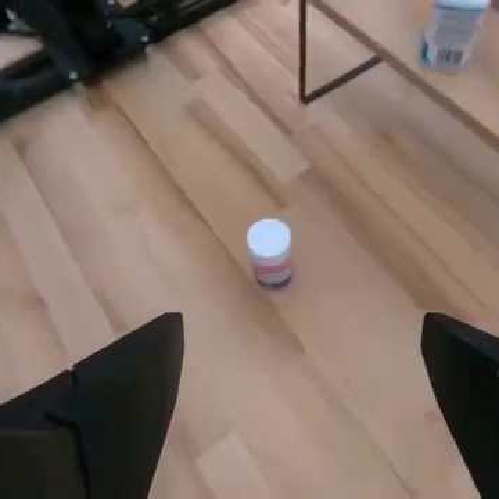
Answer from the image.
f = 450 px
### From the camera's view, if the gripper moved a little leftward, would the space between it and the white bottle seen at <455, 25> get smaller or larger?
larger

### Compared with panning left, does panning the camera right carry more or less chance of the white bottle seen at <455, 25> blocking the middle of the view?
more

